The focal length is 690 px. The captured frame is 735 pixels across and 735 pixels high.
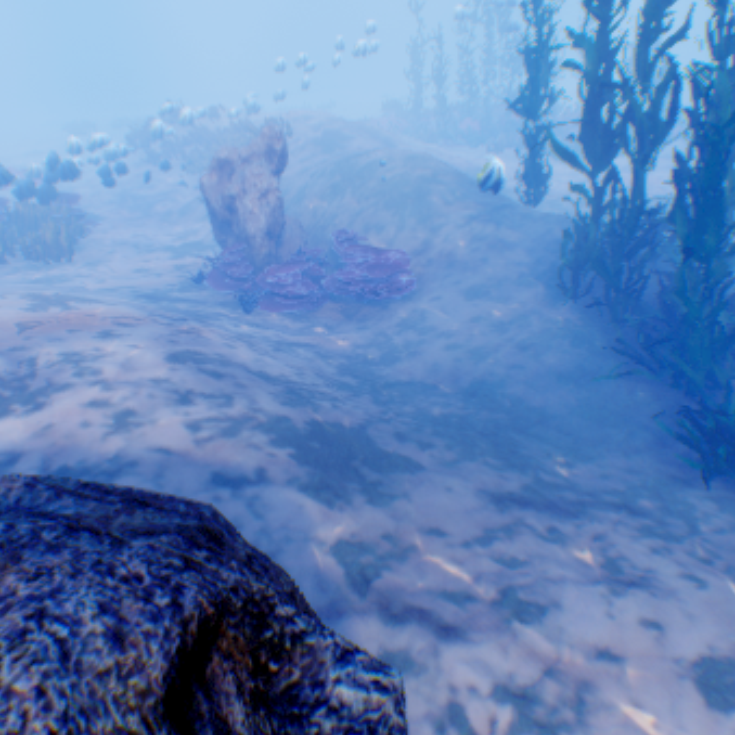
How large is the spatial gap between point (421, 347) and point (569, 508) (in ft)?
15.1

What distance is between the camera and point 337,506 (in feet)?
17.3

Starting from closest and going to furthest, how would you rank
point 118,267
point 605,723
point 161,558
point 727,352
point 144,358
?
point 161,558, point 605,723, point 144,358, point 727,352, point 118,267

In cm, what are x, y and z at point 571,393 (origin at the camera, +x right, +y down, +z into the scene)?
(253, 29, 897)

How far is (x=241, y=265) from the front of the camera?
13.2m

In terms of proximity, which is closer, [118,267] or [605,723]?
[605,723]

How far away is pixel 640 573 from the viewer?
5184 millimetres

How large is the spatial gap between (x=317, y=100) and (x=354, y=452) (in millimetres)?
55105

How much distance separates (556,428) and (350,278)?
498 centimetres

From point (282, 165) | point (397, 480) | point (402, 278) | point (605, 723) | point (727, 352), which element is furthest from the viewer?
point (282, 165)

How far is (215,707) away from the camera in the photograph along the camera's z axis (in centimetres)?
115

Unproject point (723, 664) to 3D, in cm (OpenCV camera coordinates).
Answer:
(206, 172, 436)

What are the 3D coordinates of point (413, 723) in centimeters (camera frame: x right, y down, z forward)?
(22, 188, 387)

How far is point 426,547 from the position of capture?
5.08 meters

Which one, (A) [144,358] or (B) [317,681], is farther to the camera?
(A) [144,358]

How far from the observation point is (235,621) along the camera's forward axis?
1310mm

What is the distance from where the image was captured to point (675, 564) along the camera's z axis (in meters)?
5.36

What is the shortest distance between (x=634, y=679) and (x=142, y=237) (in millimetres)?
16322

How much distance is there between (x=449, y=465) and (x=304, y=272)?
693 centimetres

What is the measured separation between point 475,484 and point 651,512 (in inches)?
59.9

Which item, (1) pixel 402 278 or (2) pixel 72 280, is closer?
(1) pixel 402 278

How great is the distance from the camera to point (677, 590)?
5037mm

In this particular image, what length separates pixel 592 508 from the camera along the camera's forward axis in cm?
610
